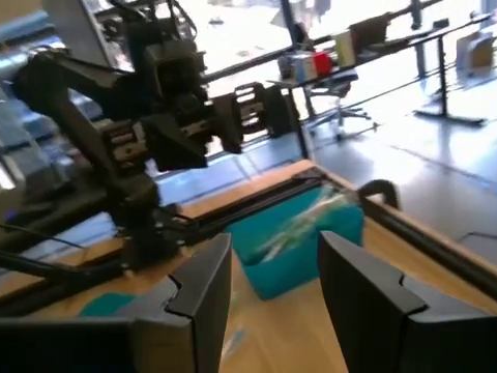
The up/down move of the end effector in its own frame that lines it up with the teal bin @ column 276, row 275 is 21.1 centimeters down.
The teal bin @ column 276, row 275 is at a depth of 44.5 centimeters.
